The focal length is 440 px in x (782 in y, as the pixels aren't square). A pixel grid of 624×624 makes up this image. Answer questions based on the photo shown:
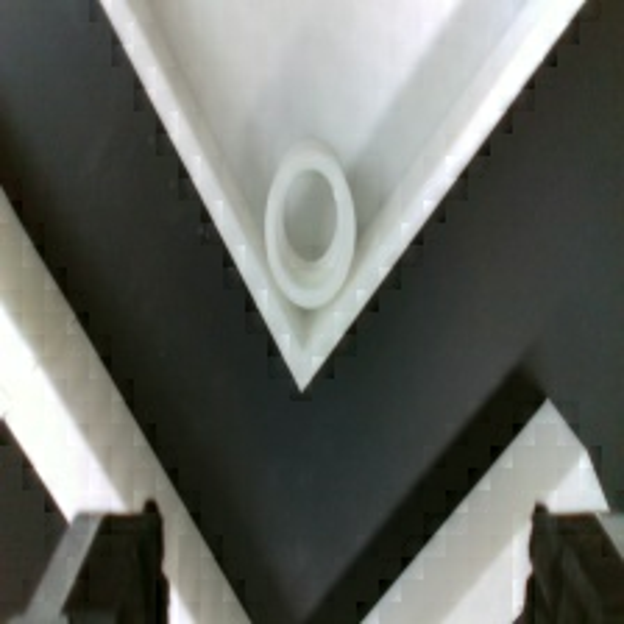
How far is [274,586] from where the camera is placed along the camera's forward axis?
8.40 inches

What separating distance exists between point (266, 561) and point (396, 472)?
6.7 centimetres

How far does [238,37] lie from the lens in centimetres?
16.9

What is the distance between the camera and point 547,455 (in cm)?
18.5

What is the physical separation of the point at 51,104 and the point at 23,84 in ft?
0.04

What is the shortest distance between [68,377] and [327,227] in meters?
0.10

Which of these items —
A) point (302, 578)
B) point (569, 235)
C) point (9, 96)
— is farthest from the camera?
point (302, 578)

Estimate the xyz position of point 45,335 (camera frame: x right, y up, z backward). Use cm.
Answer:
(-10.3, -0.6, -16.7)

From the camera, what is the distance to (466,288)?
0.19 m

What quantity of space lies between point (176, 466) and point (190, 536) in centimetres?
1.9

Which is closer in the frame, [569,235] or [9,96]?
[9,96]

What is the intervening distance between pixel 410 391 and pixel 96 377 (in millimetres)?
134

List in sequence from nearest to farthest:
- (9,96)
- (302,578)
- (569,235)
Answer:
(9,96) → (569,235) → (302,578)

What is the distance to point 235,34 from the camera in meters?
0.17

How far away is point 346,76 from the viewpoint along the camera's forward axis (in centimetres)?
17.3

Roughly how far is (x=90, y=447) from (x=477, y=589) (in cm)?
15.8

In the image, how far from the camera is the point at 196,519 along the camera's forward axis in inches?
8.07

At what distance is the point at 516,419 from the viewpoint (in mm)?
203

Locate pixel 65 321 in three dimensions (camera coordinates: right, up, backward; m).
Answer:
(-0.102, -0.003, -0.179)

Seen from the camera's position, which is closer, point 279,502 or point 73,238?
point 73,238

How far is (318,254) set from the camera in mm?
181

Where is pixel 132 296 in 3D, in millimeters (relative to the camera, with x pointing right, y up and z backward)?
(-78, 2, -186)
